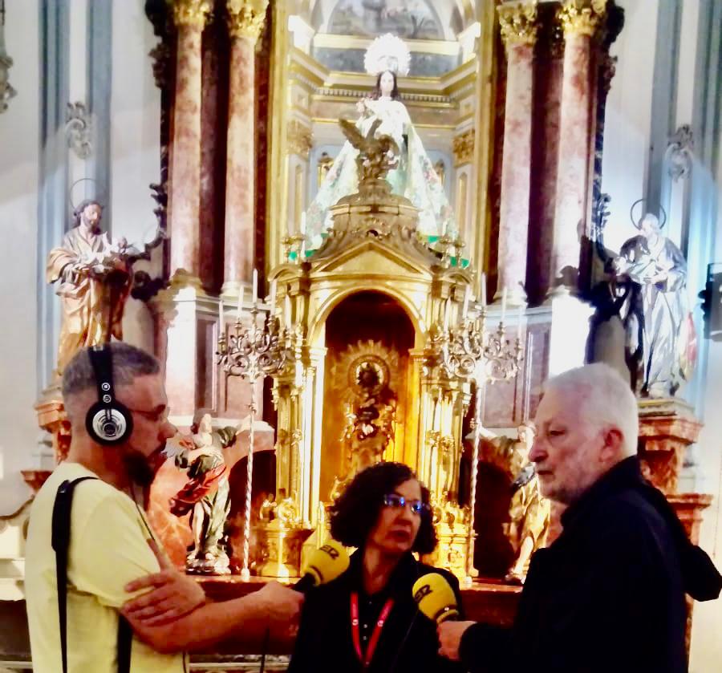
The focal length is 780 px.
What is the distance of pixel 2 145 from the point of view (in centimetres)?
701

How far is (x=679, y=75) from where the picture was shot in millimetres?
7191

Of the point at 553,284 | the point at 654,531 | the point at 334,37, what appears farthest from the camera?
the point at 334,37

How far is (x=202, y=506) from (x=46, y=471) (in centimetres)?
164

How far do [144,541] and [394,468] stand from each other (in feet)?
3.49

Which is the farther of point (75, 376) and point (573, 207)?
point (573, 207)

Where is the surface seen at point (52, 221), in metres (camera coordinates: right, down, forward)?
(-2.76, -1.03, 7.02)

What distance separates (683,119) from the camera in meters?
7.18

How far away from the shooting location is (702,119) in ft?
23.7

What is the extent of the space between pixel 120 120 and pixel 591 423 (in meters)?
6.31

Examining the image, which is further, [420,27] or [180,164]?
[420,27]

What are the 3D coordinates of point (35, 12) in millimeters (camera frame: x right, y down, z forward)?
(-2950, -2940, 7109)

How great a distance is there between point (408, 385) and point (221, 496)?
1.70 m

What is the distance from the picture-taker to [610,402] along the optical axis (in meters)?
1.89

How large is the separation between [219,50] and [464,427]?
410cm

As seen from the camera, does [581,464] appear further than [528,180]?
No

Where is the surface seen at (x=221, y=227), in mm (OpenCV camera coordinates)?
(-1291, -1006, 7230)

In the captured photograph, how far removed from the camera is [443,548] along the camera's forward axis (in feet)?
18.9

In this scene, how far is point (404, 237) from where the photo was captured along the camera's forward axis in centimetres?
614

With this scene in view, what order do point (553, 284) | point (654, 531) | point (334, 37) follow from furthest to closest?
point (334, 37)
point (553, 284)
point (654, 531)

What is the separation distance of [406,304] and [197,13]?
331 cm

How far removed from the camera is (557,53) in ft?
23.4

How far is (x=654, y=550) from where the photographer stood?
5.50ft
